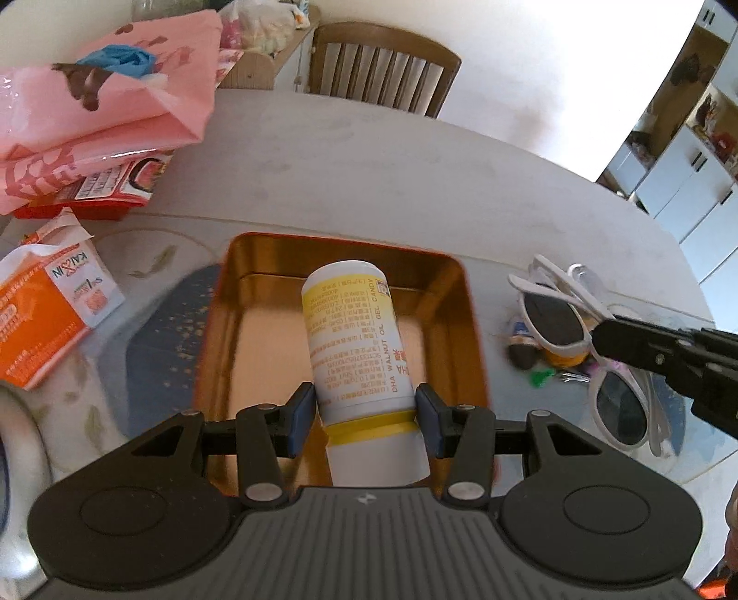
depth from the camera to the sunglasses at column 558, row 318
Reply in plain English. Looks like 15.6 cm.
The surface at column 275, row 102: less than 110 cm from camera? yes
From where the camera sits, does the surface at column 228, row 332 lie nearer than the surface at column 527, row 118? yes
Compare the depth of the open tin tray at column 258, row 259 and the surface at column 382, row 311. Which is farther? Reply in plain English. I'd go with the open tin tray at column 258, row 259.
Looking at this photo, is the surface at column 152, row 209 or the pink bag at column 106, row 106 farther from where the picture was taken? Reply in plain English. the surface at column 152, row 209
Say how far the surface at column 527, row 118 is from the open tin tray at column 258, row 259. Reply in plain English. Roughly 126.6 cm.
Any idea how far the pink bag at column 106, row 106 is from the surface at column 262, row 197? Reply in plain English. Somewhere around 20.1 cm.
